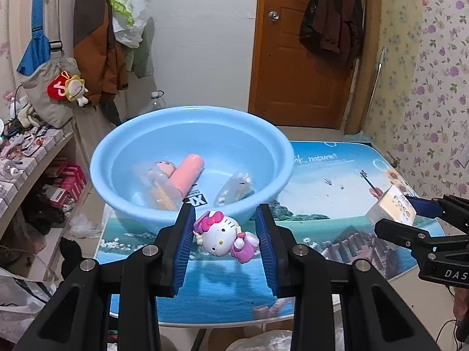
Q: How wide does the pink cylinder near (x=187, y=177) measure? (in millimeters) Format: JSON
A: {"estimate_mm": 34}
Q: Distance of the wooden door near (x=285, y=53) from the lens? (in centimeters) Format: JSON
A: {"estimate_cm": 141.7}
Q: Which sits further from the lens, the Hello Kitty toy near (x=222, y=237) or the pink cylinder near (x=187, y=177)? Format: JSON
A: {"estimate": "pink cylinder"}
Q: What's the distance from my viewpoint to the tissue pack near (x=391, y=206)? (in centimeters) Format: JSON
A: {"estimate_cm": 14.7}
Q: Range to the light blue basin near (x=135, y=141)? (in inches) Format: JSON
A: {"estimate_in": 12.4}
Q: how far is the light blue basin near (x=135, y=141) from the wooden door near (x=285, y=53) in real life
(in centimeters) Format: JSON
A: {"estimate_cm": 144.9}
